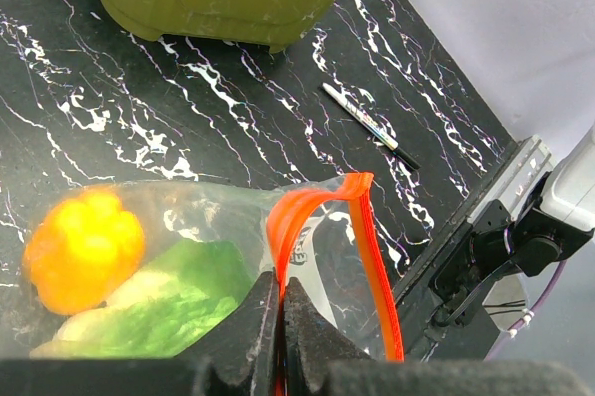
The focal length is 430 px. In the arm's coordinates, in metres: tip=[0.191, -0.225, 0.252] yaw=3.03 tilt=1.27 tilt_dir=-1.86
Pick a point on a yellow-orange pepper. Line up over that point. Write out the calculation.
Yellow-orange pepper: at (83, 253)
Where the gripper would land: (141, 340)
Offset right in the image ~ -0.056 m
Offset up in the image ~ 0.044 m
Image right, in the arm's axes = (cos(yaw), sin(yaw)) = (cos(3.03), sin(3.03)) = (-0.994, 0.111)
Image up, in the arm's axes = (-sin(yaw), cos(yaw)) = (-0.111, -0.994)
Move = offset right * image right + offset up * image up = -0.056 * (-0.994, 0.111) + 0.044 * (-0.111, -0.994) = (0.051, -0.050) m
Target = tip + move = (0.191, -0.225) + (0.051, -0.050) = (0.242, -0.275) m
Distance to move = sqrt(0.051**2 + (-0.050)**2) = 0.071 m
Already lined up (within 0.02 m)? 0.071 >= 0.02, so no
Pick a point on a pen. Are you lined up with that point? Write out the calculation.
Pen: at (357, 113)
Where the gripper would land: (141, 340)
Offset right in the image ~ 0.225 m
Offset up in the image ~ 0.284 m
Image right, in the arm's axes = (cos(yaw), sin(yaw)) = (cos(3.03), sin(3.03)) = (-0.994, 0.111)
Image up, in the arm's axes = (-sin(yaw), cos(yaw)) = (-0.111, -0.994)
Move = offset right * image right + offset up * image up = 0.225 * (-0.994, 0.111) + 0.284 * (-0.111, -0.994) = (-0.255, -0.257) m
Target = tip + move = (0.191, -0.225) + (-0.255, -0.257) = (-0.064, -0.482) m
Distance to move = sqrt((-0.255)**2 + (-0.257)**2) = 0.362 m
Lined up (within 0.02 m)? 0.362 >= 0.02, so no
